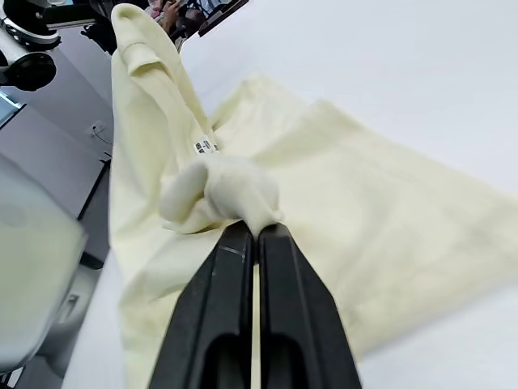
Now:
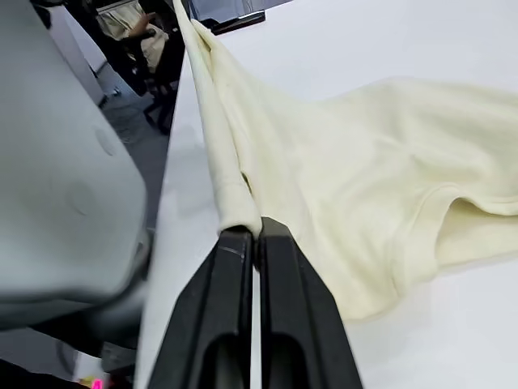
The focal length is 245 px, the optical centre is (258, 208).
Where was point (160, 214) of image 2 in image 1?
[111, 256]
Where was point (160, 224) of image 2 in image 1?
[109, 268]
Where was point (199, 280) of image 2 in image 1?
on the gripper
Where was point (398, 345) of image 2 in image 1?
out of view
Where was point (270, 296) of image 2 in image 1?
on the gripper
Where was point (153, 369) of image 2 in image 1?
on the gripper
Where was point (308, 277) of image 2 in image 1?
on the gripper
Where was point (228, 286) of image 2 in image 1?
on the gripper
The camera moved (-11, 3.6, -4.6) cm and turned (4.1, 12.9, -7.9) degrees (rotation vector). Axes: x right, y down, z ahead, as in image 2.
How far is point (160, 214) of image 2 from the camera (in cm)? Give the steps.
In image 1: (111, 256)
Lens distortion: small
With the camera's turn undone = (111, 256) rotated by (-4.1, -12.9, 7.9) degrees = (11, 256)
Shift in x = 11 − 160 = -149 px
Pixels from centre = 11 − 258 = -247 px
Depth = (focal length × move right − pixels from centre × move ahead) ÷ shift = (245 × (-11) − (-247) × (-4.6)) ÷ (-149) = (-2695 − 1136.2) ÷ (-149) = -3831.2 ÷ (-149) = 25.7 cm
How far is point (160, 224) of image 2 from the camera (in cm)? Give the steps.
In image 1: (109, 268)
Lens distortion: small
With the camera's turn undone = (109, 268) rotated by (-4.1, -12.9, 7.9) degrees = (5, 271)
Shift in x = 5 − 160 = -155 px
Pixels from centre = 5 − 258 = -253 px
Depth = (focal length × move right − pixels from centre × move ahead) ÷ shift = (245 × (-11) − (-253) × (-4.6)) ÷ (-155) = (-2695 − 1163.8) ÷ (-155) = -3858.8 ÷ (-155) = 24.9 cm
